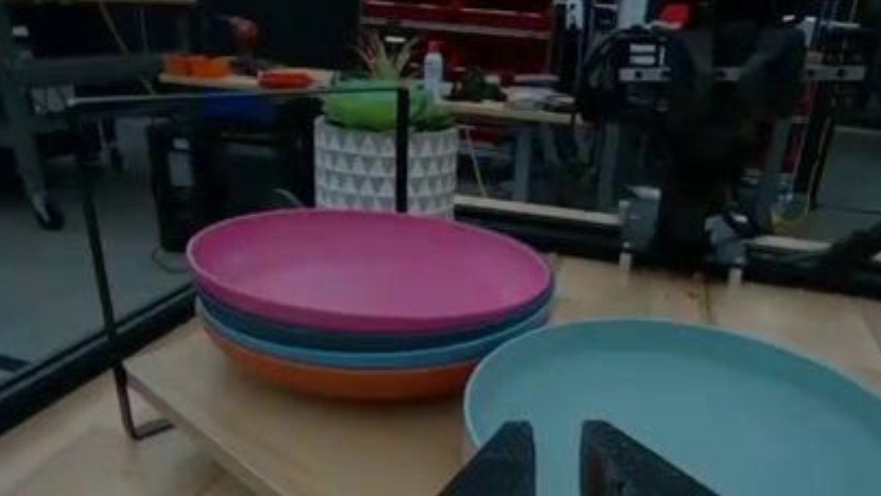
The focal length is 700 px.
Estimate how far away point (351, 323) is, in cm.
32.2
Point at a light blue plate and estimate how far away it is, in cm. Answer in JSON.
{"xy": [773, 429], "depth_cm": 33.8}
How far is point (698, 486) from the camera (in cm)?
8.2
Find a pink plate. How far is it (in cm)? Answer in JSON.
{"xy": [336, 269], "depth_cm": 44.8}
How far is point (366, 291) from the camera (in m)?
0.436
